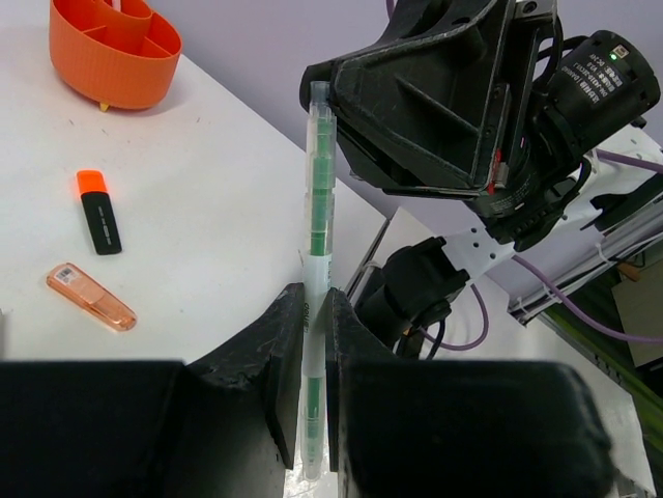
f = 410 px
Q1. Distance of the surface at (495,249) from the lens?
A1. 17.5 in

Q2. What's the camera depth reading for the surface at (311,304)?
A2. 5.5 in

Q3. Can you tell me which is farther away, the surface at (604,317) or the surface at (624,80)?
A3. The surface at (604,317)

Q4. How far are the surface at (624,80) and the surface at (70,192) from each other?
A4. 19.3 in

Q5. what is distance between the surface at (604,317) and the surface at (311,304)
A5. 149.9 in

